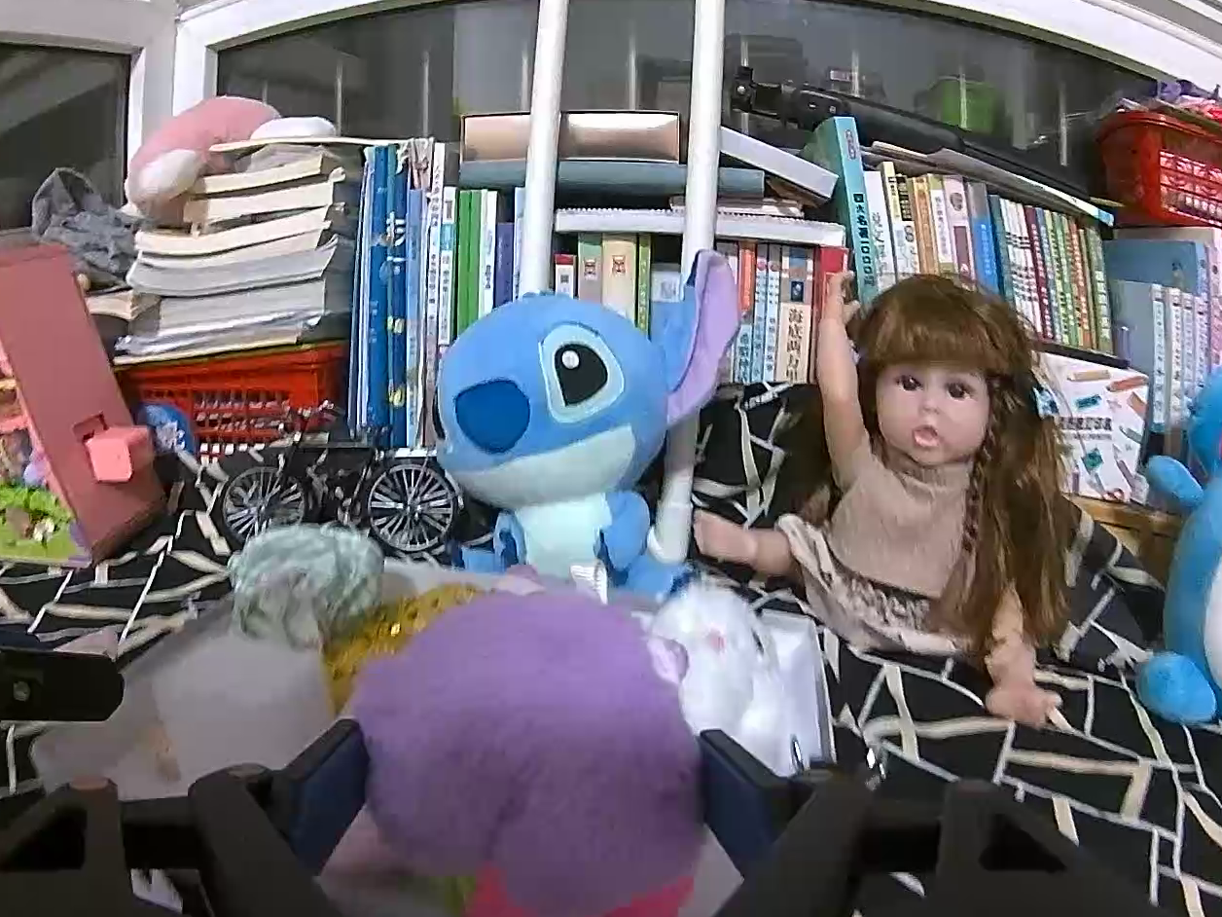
Q1. In the real world, how wide is the purple puff at (529, 743)? Answer in inches. Tell me briefly.
A1. About 2.6 inches.

Q2. From this vantage point, how far off is the purple puff at (529, 743)? Answer in inches. Tell me briefly.
A2. The depth is 5.4 inches.

